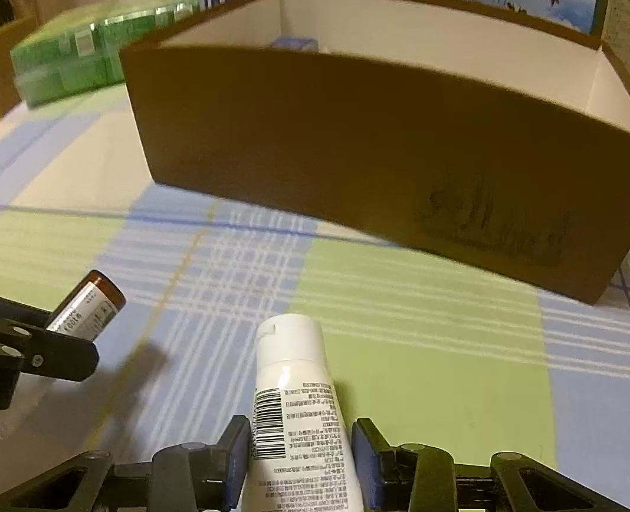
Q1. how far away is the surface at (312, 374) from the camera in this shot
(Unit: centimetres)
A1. 14.1

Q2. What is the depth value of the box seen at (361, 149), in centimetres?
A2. 24.8

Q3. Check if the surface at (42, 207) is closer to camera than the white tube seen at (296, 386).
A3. No.

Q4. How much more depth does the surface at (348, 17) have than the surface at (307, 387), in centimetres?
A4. 28.5

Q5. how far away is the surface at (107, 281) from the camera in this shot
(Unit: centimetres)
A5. 18.6

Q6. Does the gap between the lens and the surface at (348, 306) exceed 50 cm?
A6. No.

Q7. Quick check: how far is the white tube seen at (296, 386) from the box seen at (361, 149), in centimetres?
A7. 15.5

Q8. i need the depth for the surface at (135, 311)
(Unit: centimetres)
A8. 24.8

